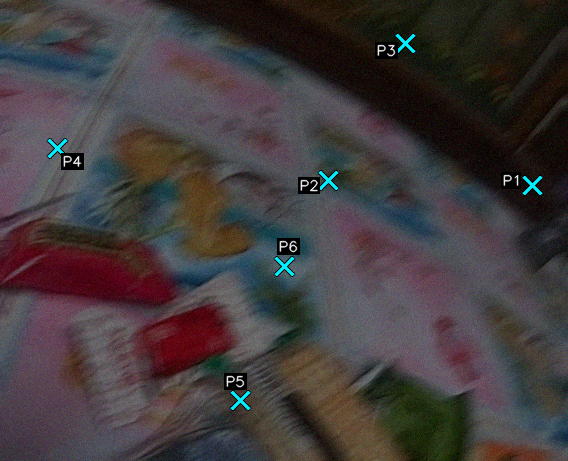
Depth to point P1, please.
143.6 cm
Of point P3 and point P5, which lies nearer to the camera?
Point P5
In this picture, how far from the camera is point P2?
36.8 cm
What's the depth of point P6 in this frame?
25.7 cm
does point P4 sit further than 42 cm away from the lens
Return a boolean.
False
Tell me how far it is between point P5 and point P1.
151.6 cm
